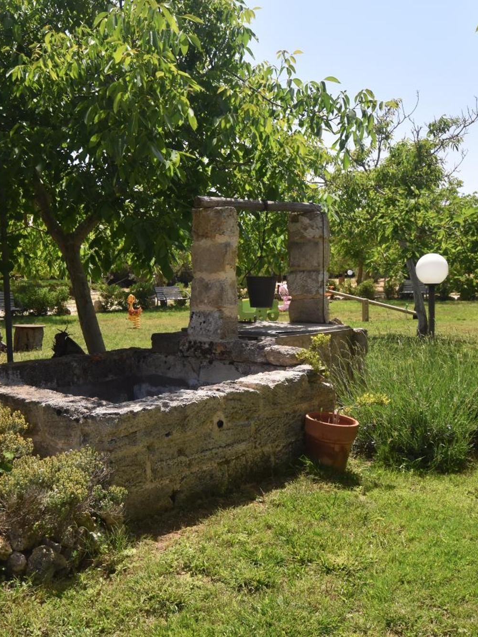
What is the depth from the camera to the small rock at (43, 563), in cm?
321.3
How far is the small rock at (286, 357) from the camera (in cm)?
544.9
